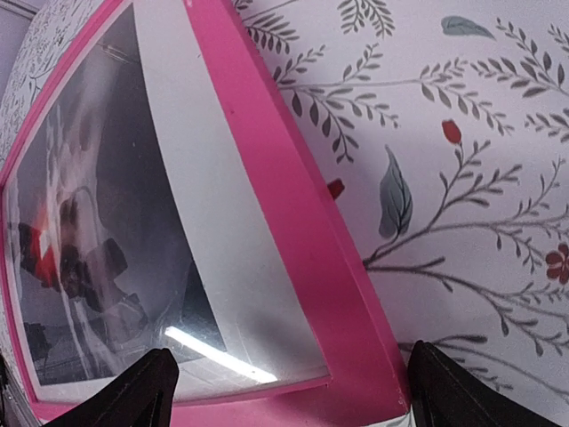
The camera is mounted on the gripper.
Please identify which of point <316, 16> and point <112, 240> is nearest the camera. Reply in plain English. Point <316, 16> is closer.
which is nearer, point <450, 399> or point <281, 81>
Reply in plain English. Point <450, 399>.
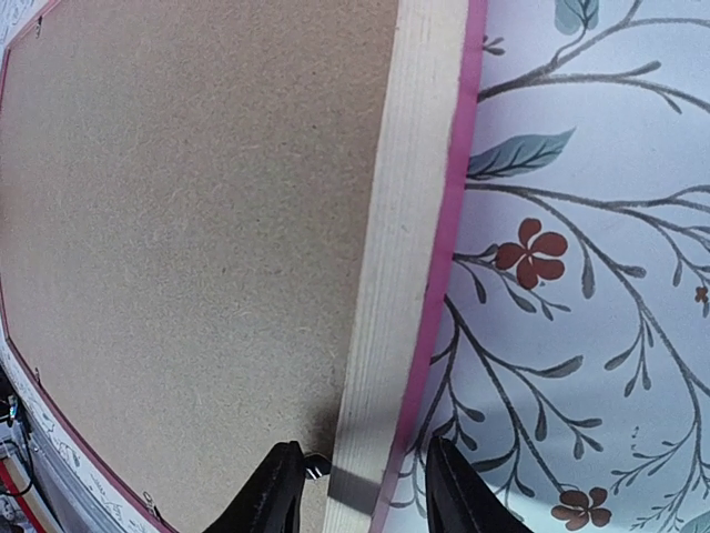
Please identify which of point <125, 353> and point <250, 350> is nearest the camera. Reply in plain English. Point <250, 350> is closer.
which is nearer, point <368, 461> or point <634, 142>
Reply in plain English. Point <634, 142>.
